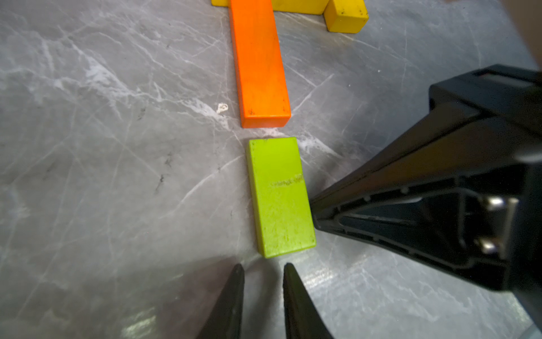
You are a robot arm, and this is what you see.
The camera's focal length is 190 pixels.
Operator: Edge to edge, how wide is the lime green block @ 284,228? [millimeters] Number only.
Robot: 30
